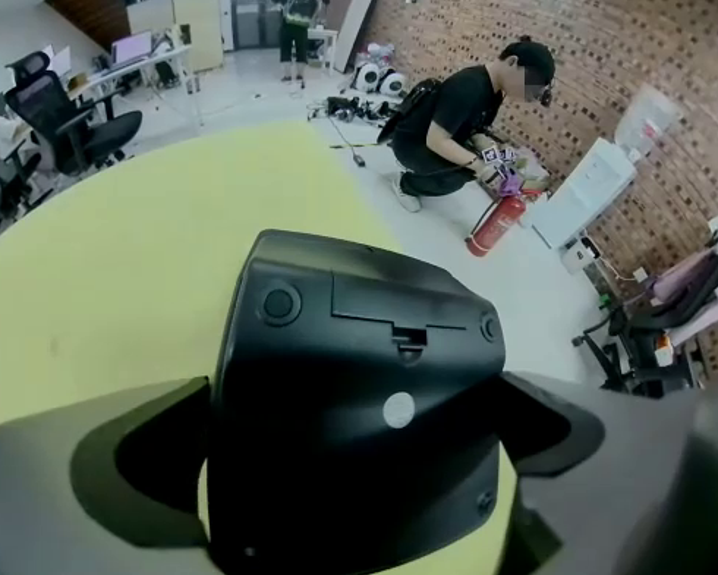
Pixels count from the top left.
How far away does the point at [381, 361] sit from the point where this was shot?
0.09 meters.
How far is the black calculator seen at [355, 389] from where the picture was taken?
I'd say 0.09 meters.
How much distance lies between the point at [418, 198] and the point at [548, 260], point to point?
Straight line: 1.08 meters.
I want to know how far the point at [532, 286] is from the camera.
Somewhere near 1.18 meters.
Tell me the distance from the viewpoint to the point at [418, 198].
Looks like 1.32 meters.
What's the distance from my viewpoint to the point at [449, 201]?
Looks like 1.43 meters.
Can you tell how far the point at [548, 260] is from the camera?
Depth: 1.32 meters.
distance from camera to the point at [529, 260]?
Depth: 1.29 meters.
